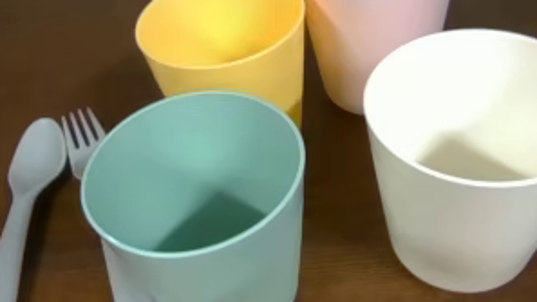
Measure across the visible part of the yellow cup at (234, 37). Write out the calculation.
Actual size ≈ 7.8 cm
Endpoints: (140, 16), (302, 52)
Size in pixels = √((302 - 140)² + (52 - 16)²) = 166 px
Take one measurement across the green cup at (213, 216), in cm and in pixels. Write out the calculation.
Actual size ≈ 7.3 cm
Endpoints: (84, 211), (301, 221)
Size in pixels = √((301 - 84)² + (221 - 211)²) = 217 px
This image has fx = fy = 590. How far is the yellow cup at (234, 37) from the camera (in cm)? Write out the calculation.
Depth = focal length · actual size / size in pixels = 590 · 7.8 / 166 = 27.7 cm
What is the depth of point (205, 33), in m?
0.298
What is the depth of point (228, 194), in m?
0.258
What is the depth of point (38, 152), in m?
0.333
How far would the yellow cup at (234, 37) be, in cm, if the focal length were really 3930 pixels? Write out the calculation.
Depth = focal length · actual size / size in pixels = 3930 · 7.8 / 166 = 184.7 cm
